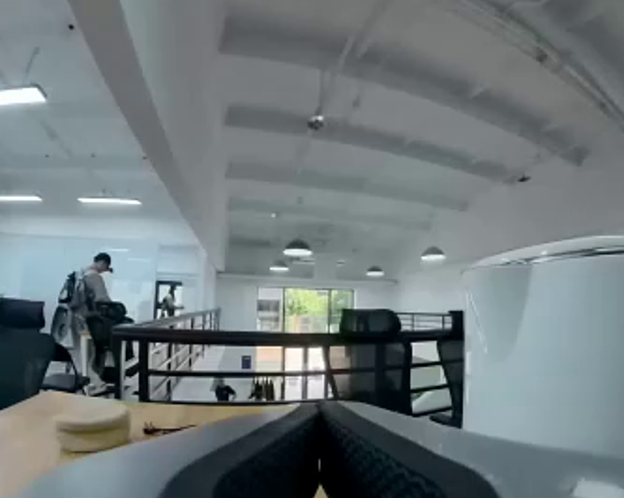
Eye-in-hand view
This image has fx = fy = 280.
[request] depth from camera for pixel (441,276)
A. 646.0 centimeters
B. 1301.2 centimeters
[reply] A. 646.0 centimeters
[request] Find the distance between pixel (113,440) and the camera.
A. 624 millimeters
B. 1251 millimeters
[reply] A. 624 millimeters
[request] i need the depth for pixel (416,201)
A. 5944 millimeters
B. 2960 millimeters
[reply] A. 5944 millimeters
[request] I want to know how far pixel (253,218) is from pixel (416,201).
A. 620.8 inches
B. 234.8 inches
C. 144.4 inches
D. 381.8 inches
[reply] C. 144.4 inches
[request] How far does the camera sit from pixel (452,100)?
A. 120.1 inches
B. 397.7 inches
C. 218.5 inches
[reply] A. 120.1 inches
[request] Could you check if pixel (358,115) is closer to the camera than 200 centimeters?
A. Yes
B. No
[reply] B. No
